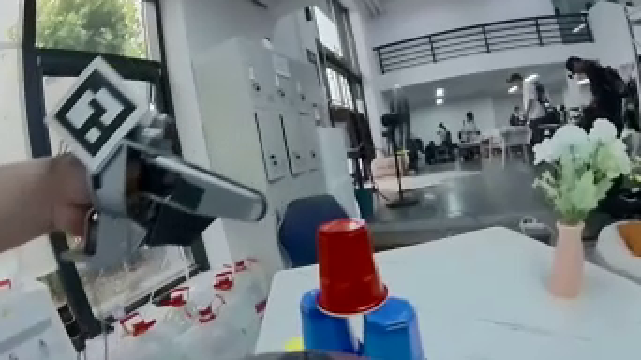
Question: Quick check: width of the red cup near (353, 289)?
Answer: That'd be about 0.05m.

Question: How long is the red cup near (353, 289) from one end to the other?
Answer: Best guess, 0.09m.

